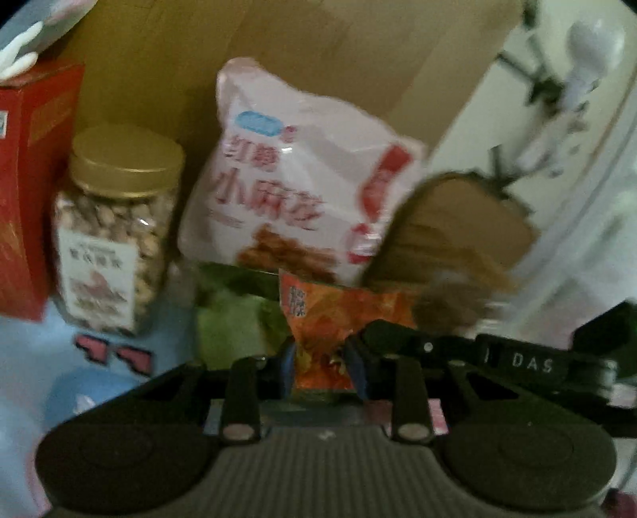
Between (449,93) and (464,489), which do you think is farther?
(449,93)

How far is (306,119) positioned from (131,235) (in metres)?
0.162

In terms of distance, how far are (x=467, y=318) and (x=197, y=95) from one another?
13.80 inches

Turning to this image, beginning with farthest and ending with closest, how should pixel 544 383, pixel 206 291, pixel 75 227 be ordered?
pixel 206 291 → pixel 75 227 → pixel 544 383

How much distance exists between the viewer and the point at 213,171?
21.4 cm

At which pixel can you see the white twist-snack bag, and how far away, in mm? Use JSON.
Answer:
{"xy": [294, 191], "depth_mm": 235}

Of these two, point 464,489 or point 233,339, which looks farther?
point 233,339

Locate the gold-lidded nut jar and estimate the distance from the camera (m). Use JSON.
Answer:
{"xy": [116, 231], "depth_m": 0.153}

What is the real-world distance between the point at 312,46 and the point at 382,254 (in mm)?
279

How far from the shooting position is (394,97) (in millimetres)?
260

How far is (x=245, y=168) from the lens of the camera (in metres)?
0.214

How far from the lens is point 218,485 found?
0.139 ft

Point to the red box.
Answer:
(28,191)

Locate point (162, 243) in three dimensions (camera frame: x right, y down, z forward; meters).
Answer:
(-0.118, -0.022, 0.190)

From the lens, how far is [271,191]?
0.228 metres

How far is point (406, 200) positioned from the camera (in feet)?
1.207

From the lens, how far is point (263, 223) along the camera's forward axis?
0.780 ft

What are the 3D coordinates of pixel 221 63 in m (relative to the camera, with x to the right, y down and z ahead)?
(-0.088, -0.179, 0.194)

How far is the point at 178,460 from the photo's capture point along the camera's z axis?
47 mm

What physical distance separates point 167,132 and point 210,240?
0.111 metres
